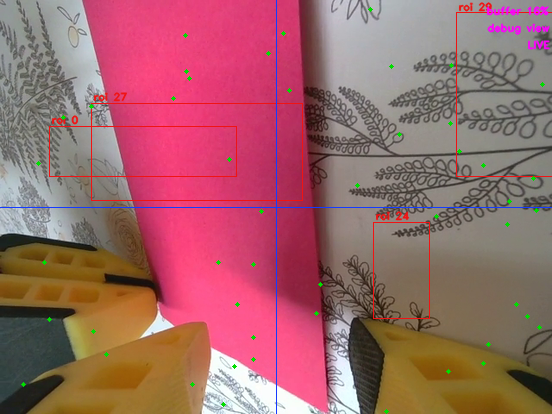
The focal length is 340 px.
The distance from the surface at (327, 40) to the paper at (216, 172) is 5.1 cm.
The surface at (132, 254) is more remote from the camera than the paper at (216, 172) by 6.1 cm.
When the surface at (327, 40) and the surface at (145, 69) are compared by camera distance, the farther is the surface at (145, 69).
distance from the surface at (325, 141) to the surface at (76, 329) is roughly 10.7 cm
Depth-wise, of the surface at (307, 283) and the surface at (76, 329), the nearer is the surface at (307, 283).
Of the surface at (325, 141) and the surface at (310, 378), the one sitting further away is the surface at (310, 378).
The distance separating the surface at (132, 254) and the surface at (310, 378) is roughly 10.5 cm.
